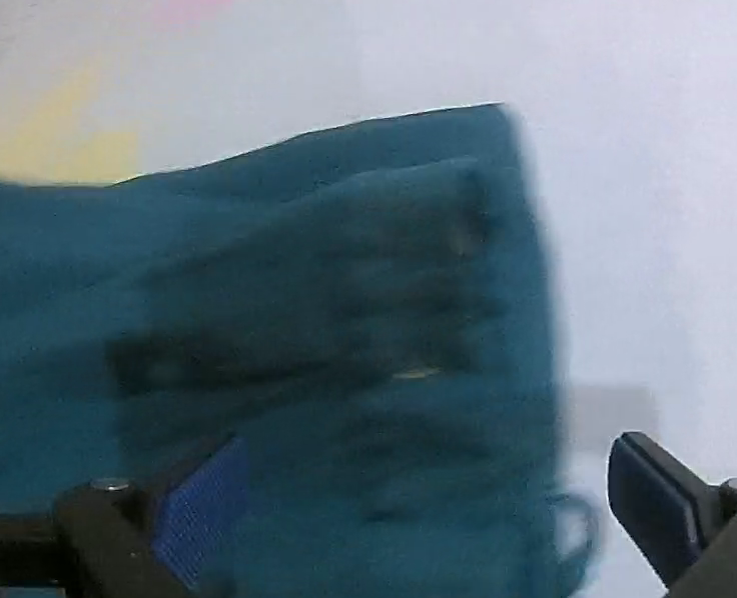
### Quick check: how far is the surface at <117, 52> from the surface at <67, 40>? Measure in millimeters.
Looks like 71 mm.

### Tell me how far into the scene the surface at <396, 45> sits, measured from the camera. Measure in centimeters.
Maybe 32.1 cm.

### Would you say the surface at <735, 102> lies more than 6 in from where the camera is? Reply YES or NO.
YES

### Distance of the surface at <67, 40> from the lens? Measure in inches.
It's roughly 17.8 in from the lens.

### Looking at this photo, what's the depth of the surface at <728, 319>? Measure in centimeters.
The camera is 19.9 cm from the surface at <728, 319>.

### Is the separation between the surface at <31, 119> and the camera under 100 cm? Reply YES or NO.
YES

